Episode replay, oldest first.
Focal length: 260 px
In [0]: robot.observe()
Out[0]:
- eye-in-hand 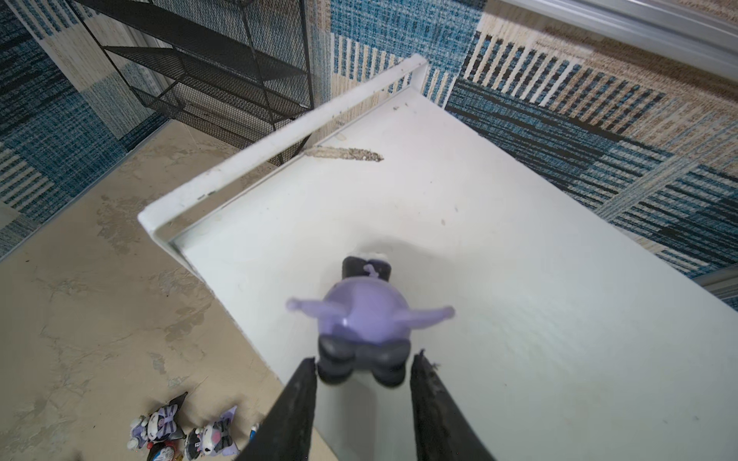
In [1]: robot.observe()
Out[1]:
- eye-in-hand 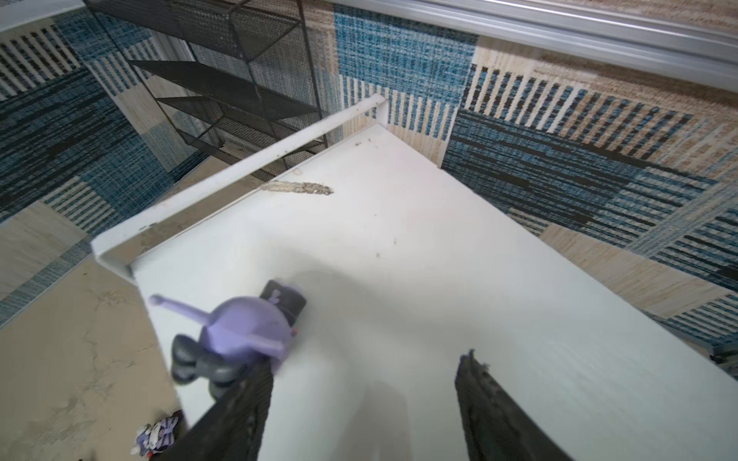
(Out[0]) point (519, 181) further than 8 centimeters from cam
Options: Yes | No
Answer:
Yes
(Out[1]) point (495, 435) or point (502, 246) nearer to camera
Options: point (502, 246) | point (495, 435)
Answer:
point (495, 435)
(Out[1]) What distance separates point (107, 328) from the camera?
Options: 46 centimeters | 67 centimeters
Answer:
46 centimeters
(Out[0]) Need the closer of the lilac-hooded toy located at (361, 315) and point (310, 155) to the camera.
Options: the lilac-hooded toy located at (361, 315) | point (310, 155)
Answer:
the lilac-hooded toy located at (361, 315)
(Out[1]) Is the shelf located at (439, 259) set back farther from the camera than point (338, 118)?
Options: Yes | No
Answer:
No
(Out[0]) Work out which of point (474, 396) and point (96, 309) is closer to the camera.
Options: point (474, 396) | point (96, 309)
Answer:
point (474, 396)
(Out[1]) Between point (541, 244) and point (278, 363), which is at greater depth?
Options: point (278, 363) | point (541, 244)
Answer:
point (541, 244)
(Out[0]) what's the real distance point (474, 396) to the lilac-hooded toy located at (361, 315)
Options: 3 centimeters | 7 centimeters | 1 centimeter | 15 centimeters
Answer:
7 centimeters
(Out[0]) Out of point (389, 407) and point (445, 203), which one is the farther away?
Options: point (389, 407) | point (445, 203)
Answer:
point (445, 203)
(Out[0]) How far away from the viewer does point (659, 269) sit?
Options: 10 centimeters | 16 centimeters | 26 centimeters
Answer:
16 centimeters
